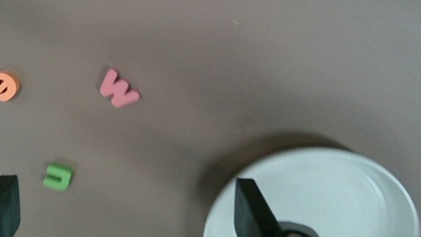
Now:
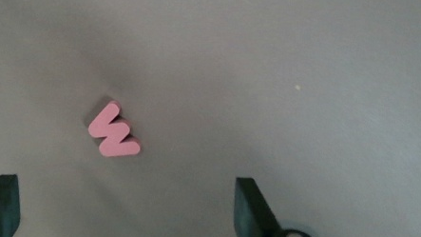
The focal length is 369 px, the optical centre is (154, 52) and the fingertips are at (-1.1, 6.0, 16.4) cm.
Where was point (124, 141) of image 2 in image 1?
[127, 93]
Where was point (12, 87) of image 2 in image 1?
[42, 78]
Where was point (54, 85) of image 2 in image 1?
[69, 68]
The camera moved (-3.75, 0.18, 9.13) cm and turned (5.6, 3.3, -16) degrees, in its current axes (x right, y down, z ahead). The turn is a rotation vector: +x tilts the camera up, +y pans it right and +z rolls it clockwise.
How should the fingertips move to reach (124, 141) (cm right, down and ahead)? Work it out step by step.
Match in image 1: (127, 93)
Lens distortion: small
Without the rotation = (127, 93) rotated by (-5.6, -3.3, 16) degrees = (90, 118)
Disparity in x = 90 - 124 = -34 px
Pixels from centre = 90 - 154 = -64 px
Depth = (focal length · move right - pixels from centre · move ahead) / disparity = (369 · (-3.75) - (-64) · 9.13) / (-34) = (-1383.75 - (-584.32)) / (-34) = -799.43 / (-34) = 23.5 cm
Right of the camera = (x - centre x) · depth / focal length = (124 - 154) · 23.5 / 369 = -1.9 cm
Down from the camera = (y - centre y) · depth / focal length = (141 - 52) · 23.5 / 369 = 5.7 cm
From the fingertips = (right, down, depth) - fingertips = (-1.9, 5.7, 23.5) - (-1.1, 6.0, 16.4) = (-0.8, -0.3, 7.1) cm
Between the fingers? no
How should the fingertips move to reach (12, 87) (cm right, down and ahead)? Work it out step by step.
Match in image 1: (42, 78)
Lens distortion: small
Without the rotation = (42, 78) rotated by (-5.6, -3.3, 16) degrees = (10, 79)
Disparity in y = 79 - 87 = -8 px, too small to triangulate
Estimated depth ≈ 23.5 cm
Right of the camera = (x - centre x) · depth / focal length = (12 - 154) · 23.5 / 369 = -9.0 cm
Down from the camera = (y - centre y) · depth / focal length = (87 - 52) · 23.5 / 369 = 2.2 cm
From the fingertips = (right, down, depth) - fingertips = (-9.0, 2.2, 23.5) - (-1.1, 6.0, 16.4) = (-7.9, -3.8, 7.1) cm
Between the fingers? no
